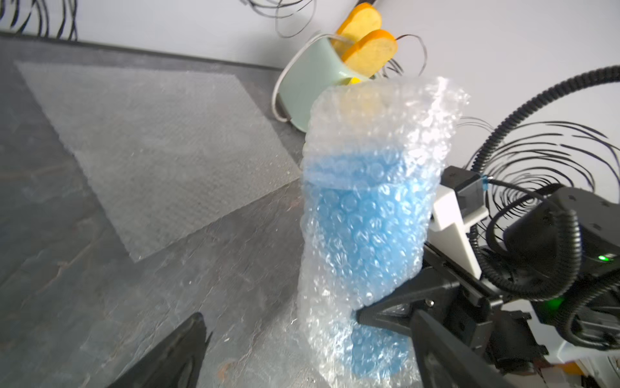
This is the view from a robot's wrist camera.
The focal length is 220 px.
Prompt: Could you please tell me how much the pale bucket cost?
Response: I'm sorry, but the photo can't tell me the bucket's price.

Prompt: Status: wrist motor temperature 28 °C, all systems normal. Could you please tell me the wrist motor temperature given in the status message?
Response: The wrist motor temperature is given as 28 °C.

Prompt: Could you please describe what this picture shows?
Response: A black robotic gripper holds a blue object wrapped in clear bubble wrap above a dark grey surface, with a flat grey sheet and a pale bucket containing yellow items nearby.

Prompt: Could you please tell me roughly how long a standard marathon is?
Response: About 42.2 kilometres.

Prompt: Which one is farther, camera-wise: the spot at pixel (231, 128) or the flat bubble wrap sheet seen at (151, 144)?
Response: The more distant is the spot at pixel (231, 128).

Prompt: What's the spatial distance between the flat bubble wrap sheet seen at (151, 144) and the spot at pixel (208, 281)? A rough figure will do.
Response: That's roughly 187 mm.

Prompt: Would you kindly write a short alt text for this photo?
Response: Robot gripper holding a bubble-wrapped blue object over a dark grey surface.

Prompt: What distance is the spot at pixel (496, 12) from the camera at? A rough figure will do.
Response: It's about 494 mm away.

Prompt: Need to know the nearer one: the spot at pixel (549, 64) or the spot at pixel (423, 127).
Response: The spot at pixel (423, 127) is nearer.

